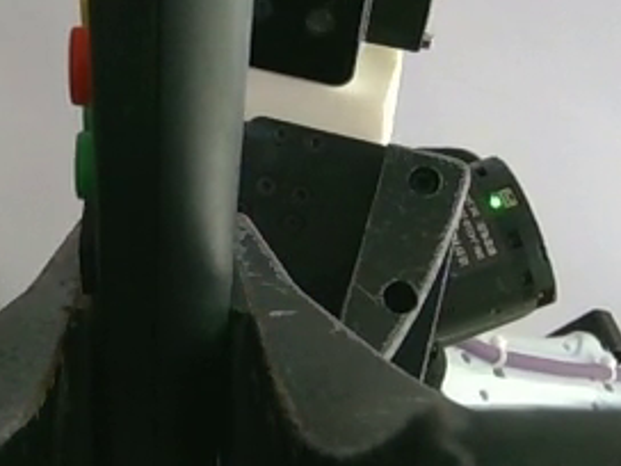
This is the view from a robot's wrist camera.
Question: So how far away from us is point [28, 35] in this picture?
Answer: 76.9 centimetres.

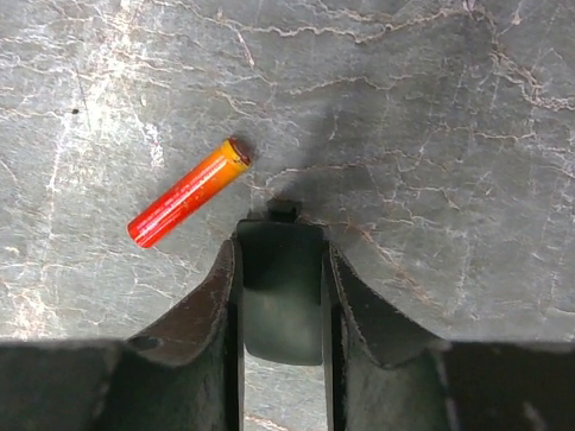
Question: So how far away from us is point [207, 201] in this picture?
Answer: 14.6 centimetres.

